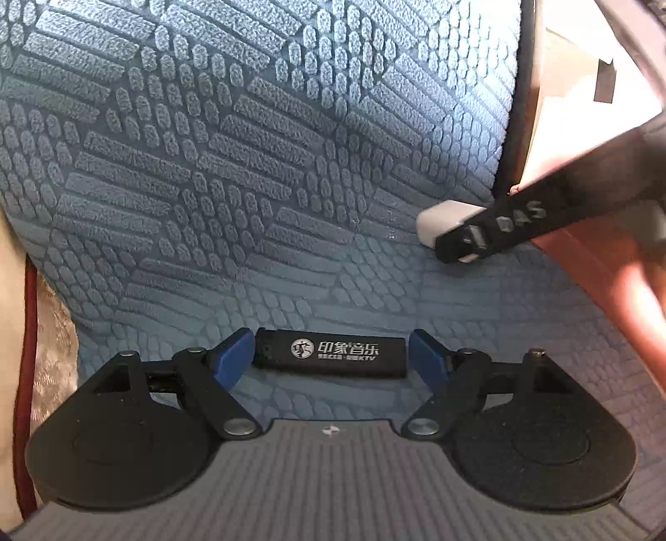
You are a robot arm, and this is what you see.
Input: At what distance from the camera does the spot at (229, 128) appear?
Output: 0.146 meters or so.
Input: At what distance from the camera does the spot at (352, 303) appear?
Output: 0.192 meters or so.
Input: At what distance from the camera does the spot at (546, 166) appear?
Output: 0.197 meters or so.
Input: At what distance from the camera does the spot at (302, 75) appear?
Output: 0.143 meters or so.
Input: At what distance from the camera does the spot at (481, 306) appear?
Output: 0.188 meters or so.
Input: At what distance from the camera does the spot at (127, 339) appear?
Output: 0.163 meters or so.
